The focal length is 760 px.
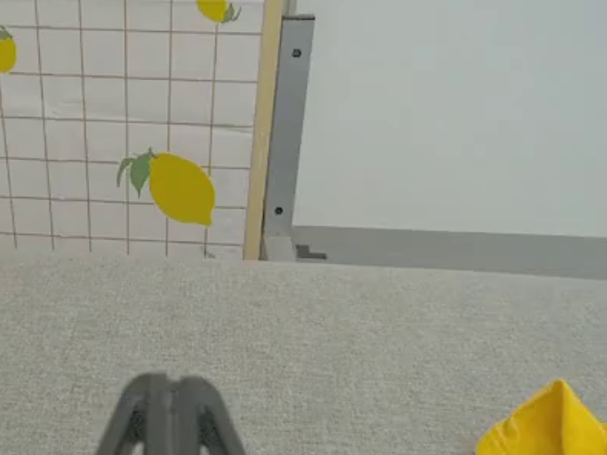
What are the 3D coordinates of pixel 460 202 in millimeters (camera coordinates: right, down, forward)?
(215, -31, 1149)

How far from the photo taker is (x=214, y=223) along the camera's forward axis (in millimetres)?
939

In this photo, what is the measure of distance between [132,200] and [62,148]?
0.345ft

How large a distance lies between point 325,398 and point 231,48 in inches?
24.01

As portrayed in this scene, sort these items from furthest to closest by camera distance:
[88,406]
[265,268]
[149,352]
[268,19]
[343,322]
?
1. [268,19]
2. [265,268]
3. [343,322]
4. [149,352]
5. [88,406]

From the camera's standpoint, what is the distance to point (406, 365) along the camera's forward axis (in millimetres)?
343

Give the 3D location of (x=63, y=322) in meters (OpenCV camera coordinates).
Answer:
(-0.109, 0.043, 0.338)

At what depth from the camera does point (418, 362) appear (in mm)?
347

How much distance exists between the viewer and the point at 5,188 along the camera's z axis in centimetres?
89.3

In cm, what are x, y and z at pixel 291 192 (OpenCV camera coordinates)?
(-1.8, -4.6, 109.1)

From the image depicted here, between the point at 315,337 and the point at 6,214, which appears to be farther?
the point at 6,214

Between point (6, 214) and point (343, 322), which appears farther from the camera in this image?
point (6, 214)

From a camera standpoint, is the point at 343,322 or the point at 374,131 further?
the point at 374,131

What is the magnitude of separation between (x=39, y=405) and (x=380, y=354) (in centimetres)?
15.2

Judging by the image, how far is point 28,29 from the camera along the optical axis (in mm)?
820

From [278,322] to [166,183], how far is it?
0.576m

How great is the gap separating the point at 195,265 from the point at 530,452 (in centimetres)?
20.7

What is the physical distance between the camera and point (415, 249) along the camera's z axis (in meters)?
1.177

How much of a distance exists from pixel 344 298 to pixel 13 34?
594 millimetres

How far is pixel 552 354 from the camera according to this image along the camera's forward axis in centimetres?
37.0

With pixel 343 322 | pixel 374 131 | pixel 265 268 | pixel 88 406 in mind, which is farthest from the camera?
pixel 374 131

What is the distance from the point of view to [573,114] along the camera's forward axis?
111.1 centimetres

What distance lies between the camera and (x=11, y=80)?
84.1cm
